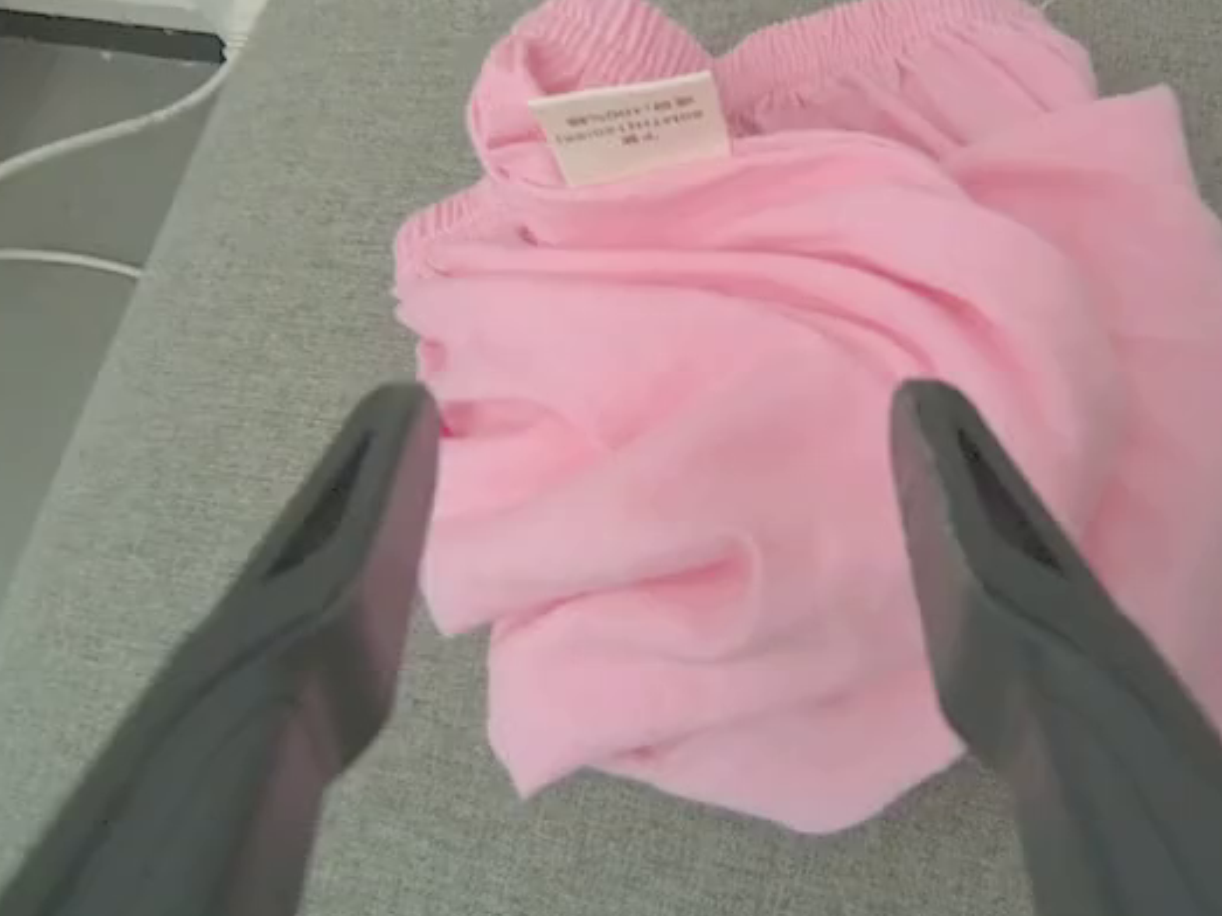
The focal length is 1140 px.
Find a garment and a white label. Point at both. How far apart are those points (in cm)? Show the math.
Garment: at (949, 227), depth: about 16.5 cm
White label: at (627, 129), depth: about 17.8 cm
Offset in the image plane: about 5.0 cm
Depth offset = 17.8 - 16.5 = 1.3 cm
Distance = sqrt(offset in the image plane^2 + depth offset^2) = sqrt(5.0^2 + 1.3^2) = 5.2 cm
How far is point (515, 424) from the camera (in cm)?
19.5
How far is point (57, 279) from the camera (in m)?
0.781
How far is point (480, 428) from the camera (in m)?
0.201
